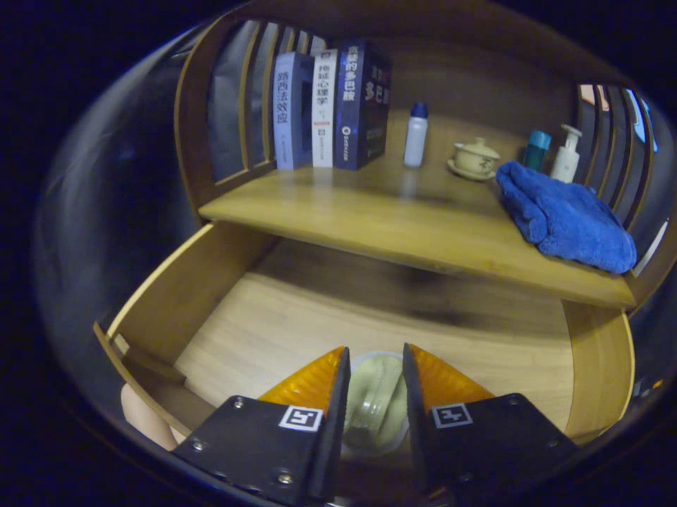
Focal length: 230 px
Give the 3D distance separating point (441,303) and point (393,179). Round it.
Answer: About 8 inches apart.
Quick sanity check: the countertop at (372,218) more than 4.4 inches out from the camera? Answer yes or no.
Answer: Yes.
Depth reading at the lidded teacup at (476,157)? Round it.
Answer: Approximately 11 inches.
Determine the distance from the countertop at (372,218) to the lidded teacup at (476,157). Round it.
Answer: They're about 9 inches apart.
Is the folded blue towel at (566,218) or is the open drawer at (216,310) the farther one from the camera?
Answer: I think the open drawer.
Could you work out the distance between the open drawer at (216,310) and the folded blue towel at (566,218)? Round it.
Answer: Roughly 17 inches in a straight line.
